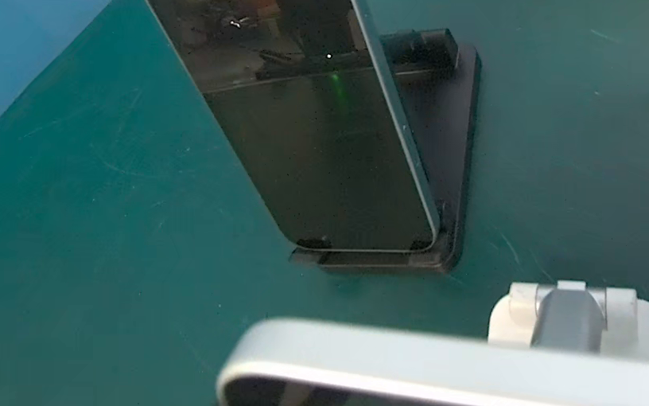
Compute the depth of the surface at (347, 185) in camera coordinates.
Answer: 21.2 cm
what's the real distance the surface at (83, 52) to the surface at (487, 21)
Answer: 31.0 cm
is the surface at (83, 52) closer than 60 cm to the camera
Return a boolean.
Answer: True
